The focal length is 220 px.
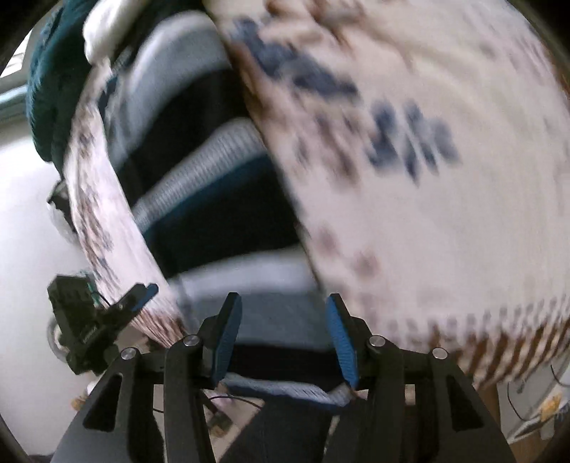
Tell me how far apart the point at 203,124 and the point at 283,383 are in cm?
33.5

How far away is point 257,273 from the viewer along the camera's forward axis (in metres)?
0.21

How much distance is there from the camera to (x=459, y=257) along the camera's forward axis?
0.417 feet

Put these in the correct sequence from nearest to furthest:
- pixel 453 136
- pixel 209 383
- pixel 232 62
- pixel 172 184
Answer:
pixel 209 383
pixel 453 136
pixel 232 62
pixel 172 184

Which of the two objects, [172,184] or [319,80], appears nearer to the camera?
[319,80]

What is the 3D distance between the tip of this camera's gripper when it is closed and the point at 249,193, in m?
0.10

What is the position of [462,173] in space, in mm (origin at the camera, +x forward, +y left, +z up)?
(106, -116, 44)

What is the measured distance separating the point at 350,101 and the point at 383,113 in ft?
0.08

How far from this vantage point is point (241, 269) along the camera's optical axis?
0.21 meters

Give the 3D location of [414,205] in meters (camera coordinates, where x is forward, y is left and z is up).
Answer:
(0.130, -0.086, 0.023)

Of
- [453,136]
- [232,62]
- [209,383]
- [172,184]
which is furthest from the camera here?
[172,184]

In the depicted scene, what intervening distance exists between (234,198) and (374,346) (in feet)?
0.52

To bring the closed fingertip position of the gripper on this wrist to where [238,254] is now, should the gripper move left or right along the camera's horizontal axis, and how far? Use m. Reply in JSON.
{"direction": "left", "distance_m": 0.049}

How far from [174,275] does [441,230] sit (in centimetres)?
30.4

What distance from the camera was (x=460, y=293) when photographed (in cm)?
13.5

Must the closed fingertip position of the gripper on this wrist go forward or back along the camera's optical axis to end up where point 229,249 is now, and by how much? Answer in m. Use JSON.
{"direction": "forward", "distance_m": 0.080}

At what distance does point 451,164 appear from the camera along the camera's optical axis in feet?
0.35

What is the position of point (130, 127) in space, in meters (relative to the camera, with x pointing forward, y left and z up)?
(0.199, 0.204, 0.145)

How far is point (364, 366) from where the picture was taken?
6.5 cm

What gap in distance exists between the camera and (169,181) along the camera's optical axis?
0.21 meters

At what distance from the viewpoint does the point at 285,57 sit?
121 millimetres

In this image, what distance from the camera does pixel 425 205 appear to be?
127 millimetres

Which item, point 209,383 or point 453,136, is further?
point 453,136

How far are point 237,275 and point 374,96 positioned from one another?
0.654ft

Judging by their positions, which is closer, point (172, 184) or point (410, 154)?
point (410, 154)

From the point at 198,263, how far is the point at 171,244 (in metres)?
0.05

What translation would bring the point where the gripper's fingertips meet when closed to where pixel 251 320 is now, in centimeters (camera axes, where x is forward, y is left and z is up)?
(10.7, 4.3, -5.7)
